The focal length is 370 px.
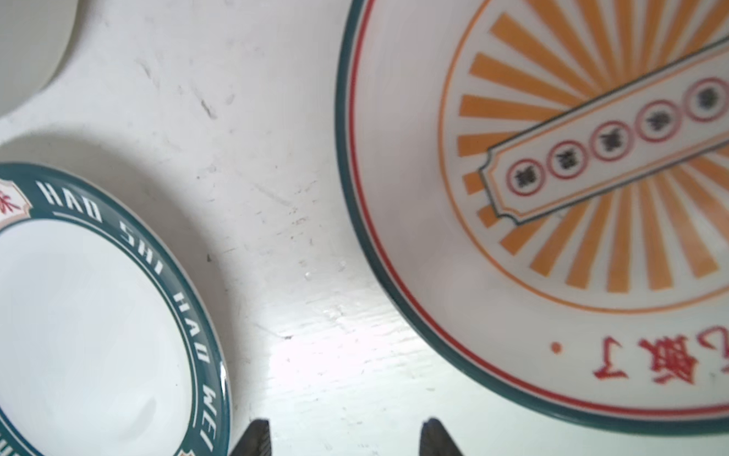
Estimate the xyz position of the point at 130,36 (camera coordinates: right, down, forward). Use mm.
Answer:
(-92, -70, 140)

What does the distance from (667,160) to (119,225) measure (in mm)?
194

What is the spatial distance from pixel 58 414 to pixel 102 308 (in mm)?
72

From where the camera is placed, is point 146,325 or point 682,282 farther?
point 146,325

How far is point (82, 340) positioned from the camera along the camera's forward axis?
17.3 cm

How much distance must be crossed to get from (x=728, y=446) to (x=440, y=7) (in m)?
0.17

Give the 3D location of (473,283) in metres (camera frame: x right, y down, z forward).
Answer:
(0.038, 0.018, 0.134)

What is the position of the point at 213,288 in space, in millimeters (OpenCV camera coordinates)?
(-66, 25, 158)

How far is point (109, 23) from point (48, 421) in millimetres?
192

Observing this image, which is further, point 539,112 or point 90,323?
point 90,323

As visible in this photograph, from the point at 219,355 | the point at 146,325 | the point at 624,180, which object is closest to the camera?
the point at 624,180

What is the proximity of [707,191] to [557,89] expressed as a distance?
0.172 feet

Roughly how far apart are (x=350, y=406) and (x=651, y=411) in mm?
103

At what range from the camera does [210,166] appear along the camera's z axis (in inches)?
5.74

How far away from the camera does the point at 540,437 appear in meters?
0.14

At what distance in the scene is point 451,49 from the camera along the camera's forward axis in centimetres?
12.3

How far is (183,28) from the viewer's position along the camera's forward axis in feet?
0.44

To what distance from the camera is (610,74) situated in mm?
116

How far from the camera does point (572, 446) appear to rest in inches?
5.62

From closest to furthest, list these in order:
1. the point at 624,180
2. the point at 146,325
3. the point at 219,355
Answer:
the point at 624,180, the point at 219,355, the point at 146,325

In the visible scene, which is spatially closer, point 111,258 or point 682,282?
point 682,282

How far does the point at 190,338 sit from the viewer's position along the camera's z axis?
0.15 metres

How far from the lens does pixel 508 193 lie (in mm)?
128
